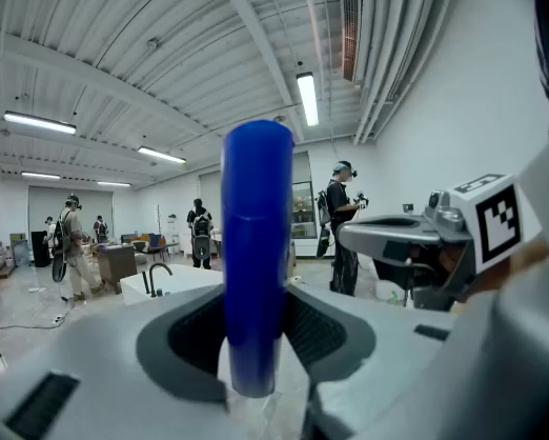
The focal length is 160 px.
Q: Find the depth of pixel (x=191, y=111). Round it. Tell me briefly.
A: The picture puts pixel (x=191, y=111) at a depth of 2.0 m.
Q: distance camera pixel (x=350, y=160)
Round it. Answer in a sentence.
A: In this image, the depth of pixel (x=350, y=160) is roughly 3.3 m.
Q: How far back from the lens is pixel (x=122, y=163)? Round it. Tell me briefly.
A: The range from the camera to pixel (x=122, y=163) is 3.1 m.
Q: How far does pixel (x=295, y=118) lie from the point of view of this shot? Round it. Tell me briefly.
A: The z-distance from the camera to pixel (x=295, y=118) is 2.4 m.
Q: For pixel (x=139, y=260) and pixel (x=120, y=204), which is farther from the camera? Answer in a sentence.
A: Looking at pixel (x=139, y=260) and pixel (x=120, y=204), the one further back is pixel (x=120, y=204).
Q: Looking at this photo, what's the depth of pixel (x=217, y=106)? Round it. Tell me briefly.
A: The scene depth at pixel (x=217, y=106) is 2.0 m.
